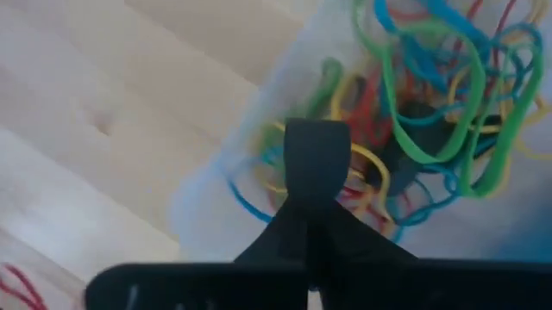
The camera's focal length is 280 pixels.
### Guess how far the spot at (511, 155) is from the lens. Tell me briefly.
Depth: 17 cm.

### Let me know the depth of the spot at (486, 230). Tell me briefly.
Close to 18 cm.

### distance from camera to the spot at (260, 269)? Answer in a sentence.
It's 3 cm away.

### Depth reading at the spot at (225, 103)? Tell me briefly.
20 cm from the camera.

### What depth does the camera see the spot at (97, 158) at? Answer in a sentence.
The spot at (97, 158) sits about 23 cm away.

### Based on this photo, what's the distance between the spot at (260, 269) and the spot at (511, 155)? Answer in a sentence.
It's about 20 cm.

